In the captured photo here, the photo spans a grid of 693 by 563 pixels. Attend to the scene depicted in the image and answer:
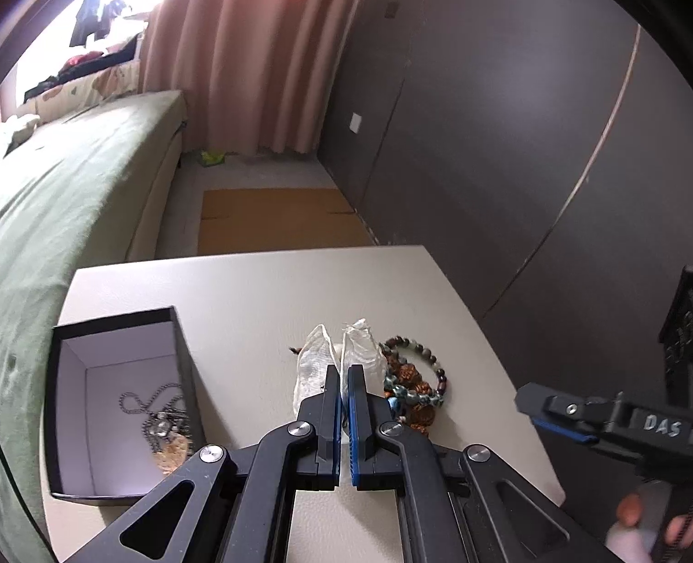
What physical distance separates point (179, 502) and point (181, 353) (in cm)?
11.9

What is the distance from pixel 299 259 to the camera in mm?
295

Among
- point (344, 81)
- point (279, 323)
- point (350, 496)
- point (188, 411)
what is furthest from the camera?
point (344, 81)

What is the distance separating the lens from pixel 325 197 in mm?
1287

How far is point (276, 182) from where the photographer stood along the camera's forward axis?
51.12 inches

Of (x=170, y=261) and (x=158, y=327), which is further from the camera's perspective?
(x=170, y=261)

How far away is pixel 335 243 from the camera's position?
3.448ft

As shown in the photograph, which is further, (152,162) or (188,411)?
(152,162)

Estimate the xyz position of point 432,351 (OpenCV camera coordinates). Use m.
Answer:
(0.081, 0.064, 0.250)

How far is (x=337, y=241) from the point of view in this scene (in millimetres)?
1058

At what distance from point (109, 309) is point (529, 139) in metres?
0.761

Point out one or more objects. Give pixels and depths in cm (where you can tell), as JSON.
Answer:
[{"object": "black box", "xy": [116, 330], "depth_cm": 13.8}, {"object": "limp pouch", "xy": [336, 362]}]

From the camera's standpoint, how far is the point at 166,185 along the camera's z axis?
2.720ft

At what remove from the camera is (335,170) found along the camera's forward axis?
1.399 metres

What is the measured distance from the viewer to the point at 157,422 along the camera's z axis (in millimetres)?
143

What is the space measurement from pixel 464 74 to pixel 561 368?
783mm

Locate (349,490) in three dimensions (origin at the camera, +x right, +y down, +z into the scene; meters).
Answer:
(0.003, 0.138, 0.150)

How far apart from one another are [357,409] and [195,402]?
13.1 centimetres
